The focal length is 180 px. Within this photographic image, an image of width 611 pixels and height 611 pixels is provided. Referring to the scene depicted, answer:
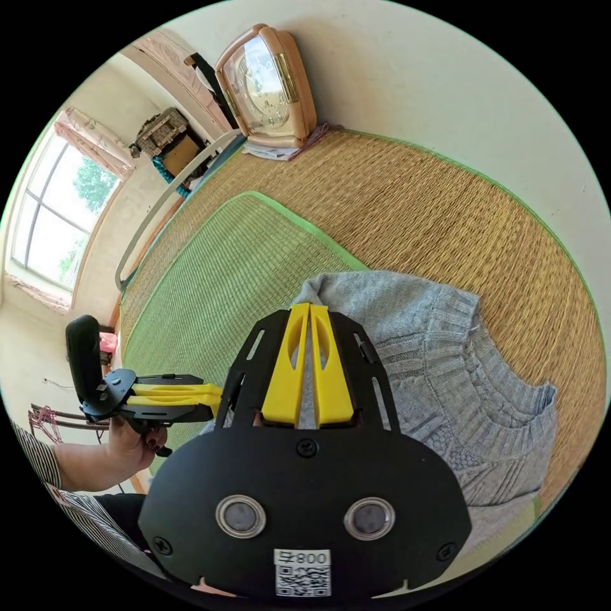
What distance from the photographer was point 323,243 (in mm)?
207

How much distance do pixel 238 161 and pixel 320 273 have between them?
20.38 inches

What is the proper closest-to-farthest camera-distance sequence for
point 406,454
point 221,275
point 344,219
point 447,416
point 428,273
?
point 406,454 < point 447,416 < point 428,273 < point 344,219 < point 221,275

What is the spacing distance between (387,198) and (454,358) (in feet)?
0.659

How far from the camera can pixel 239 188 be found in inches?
13.49

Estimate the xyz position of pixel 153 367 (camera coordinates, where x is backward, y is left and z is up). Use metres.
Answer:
(-0.306, 0.359, -0.132)

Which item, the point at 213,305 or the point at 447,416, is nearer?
the point at 447,416

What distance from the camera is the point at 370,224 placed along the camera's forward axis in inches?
7.54

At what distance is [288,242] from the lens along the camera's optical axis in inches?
9.00

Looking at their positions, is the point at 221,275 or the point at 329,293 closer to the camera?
the point at 329,293

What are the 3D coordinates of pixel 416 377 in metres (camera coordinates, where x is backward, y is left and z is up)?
(-0.127, -0.091, -0.056)

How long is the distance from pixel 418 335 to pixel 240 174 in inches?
20.77

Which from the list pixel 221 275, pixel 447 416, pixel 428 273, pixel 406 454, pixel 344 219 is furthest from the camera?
pixel 221 275

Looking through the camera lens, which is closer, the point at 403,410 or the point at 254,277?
the point at 403,410

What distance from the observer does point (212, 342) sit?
0.241 m

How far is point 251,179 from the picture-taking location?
1.095 ft

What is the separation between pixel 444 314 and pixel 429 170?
0.718ft

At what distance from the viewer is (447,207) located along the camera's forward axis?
0.507ft

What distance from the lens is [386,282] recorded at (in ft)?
0.508

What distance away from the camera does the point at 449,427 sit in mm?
103

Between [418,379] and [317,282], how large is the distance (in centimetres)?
13.3

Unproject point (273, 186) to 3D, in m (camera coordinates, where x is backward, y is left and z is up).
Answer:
(-0.288, 0.066, 0.235)

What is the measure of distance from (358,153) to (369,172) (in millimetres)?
70
